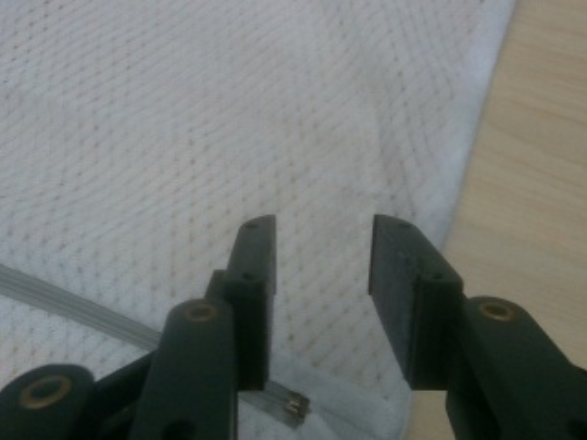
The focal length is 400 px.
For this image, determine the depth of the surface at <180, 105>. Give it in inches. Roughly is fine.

That's 7 in.

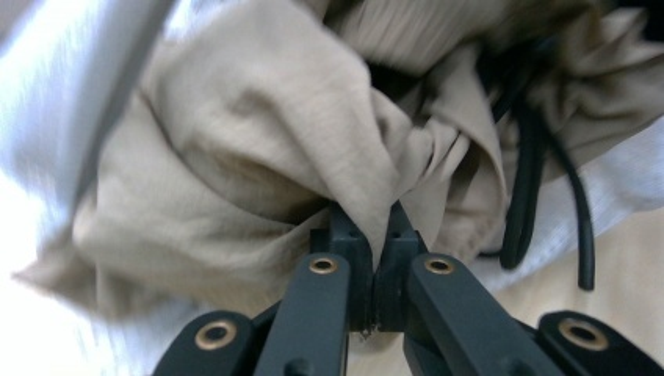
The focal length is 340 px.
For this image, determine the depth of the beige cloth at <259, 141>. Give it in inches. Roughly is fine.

That's 3 in.

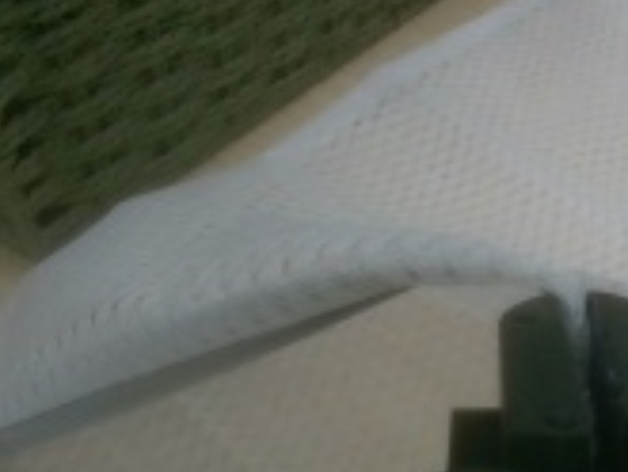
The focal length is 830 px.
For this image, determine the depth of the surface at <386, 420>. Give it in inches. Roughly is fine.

That's 10 in.

